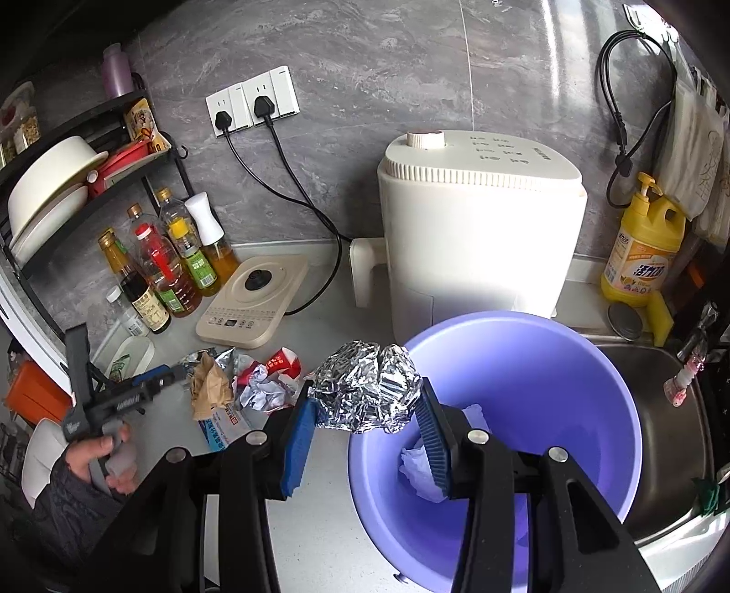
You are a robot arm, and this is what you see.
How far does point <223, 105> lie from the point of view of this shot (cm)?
33.5 centimetres
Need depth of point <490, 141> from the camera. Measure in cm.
24.0 centimetres
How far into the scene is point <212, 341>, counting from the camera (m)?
0.427 metres
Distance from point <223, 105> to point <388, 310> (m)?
0.459 metres
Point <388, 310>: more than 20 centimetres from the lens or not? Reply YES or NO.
YES
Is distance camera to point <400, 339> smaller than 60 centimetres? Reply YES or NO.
YES
